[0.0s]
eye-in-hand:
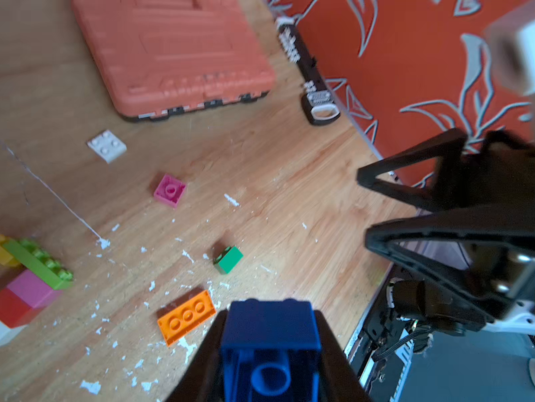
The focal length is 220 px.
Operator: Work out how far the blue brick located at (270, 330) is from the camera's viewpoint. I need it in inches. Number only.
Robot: 2.9
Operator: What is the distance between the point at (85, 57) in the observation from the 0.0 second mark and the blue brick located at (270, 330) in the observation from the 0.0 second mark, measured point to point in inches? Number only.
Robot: 17.7
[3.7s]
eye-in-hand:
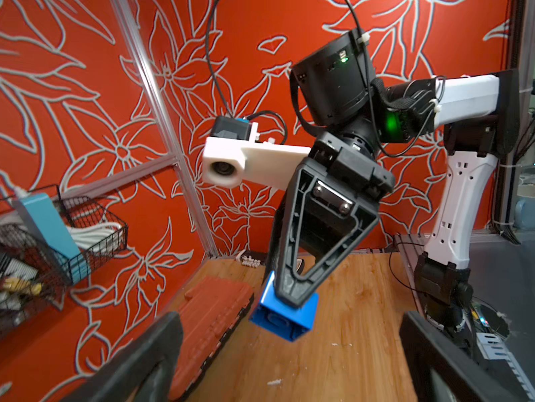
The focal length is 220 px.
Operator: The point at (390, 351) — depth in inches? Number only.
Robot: 16.8
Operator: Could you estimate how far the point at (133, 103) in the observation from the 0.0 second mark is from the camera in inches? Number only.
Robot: 11.7
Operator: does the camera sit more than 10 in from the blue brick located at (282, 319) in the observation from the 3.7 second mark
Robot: nope
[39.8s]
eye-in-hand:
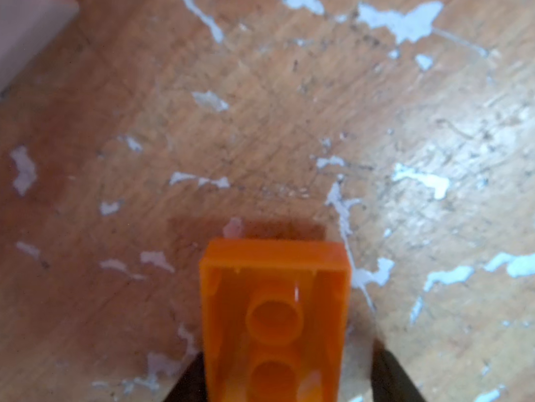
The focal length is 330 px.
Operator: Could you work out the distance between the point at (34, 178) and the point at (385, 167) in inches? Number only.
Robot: 3.2
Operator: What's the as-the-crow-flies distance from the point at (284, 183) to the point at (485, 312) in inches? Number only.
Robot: 2.5
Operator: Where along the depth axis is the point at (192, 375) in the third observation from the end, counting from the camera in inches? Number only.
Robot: 2.5
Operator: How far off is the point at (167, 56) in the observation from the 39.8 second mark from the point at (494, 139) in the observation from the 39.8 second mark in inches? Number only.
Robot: 2.8
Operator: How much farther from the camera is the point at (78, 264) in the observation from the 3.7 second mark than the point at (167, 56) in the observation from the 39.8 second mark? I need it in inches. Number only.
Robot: 14.5
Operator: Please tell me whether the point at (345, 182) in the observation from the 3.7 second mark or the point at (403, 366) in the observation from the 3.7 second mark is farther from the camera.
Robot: point at (403, 366) in the observation from the 3.7 second mark
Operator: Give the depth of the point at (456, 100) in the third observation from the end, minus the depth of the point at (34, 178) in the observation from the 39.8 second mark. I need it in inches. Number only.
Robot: 15.1
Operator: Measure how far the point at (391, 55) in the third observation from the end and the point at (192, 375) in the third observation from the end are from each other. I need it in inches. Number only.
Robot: 25.1
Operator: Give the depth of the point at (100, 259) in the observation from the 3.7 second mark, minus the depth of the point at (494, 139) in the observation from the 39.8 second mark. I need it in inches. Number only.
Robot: 16.5
